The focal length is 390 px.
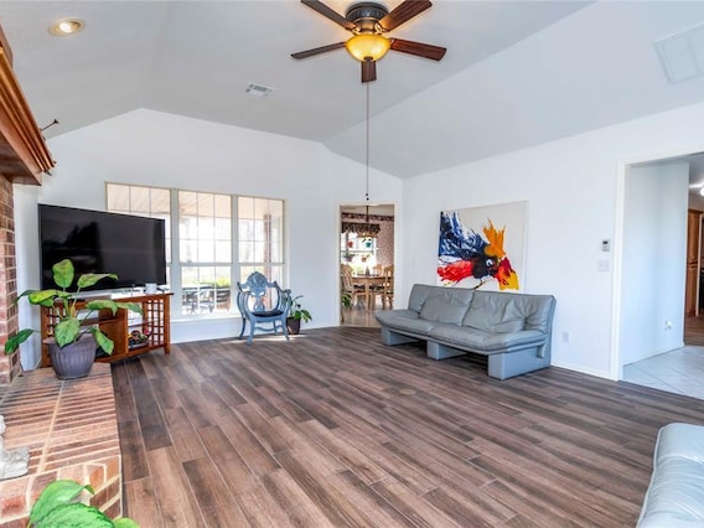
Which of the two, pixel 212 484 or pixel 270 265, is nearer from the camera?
pixel 212 484

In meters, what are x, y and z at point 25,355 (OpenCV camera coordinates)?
(-3.02, 0.84, 3.64)

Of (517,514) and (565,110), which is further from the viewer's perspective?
(565,110)

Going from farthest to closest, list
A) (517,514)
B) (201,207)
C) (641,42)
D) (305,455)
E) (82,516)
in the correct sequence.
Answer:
(201,207) → (641,42) → (305,455) → (517,514) → (82,516)

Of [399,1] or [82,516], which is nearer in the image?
[82,516]

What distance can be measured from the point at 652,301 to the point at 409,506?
14.4ft

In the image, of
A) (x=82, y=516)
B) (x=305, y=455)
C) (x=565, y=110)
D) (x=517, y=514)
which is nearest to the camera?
(x=82, y=516)

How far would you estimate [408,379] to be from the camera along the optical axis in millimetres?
3853

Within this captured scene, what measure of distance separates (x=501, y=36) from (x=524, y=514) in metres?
3.44

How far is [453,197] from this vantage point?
5.60m

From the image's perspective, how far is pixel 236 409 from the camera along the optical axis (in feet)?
10.3

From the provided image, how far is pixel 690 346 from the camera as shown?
16.9 feet

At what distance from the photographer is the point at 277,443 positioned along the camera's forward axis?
2586mm

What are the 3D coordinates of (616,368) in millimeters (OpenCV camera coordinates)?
(2639, 1044, 3769)

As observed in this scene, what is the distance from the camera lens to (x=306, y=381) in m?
3.85

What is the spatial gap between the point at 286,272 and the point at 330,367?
2377 millimetres

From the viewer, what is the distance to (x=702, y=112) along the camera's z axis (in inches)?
125

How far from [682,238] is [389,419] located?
15.7ft

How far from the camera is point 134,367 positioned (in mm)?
4283

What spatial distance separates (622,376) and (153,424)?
4351 mm

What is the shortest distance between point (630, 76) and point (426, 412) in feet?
10.7

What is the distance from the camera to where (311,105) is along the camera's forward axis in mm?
4812

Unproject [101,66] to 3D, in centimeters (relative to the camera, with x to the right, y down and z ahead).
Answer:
(-206, -163, 323)
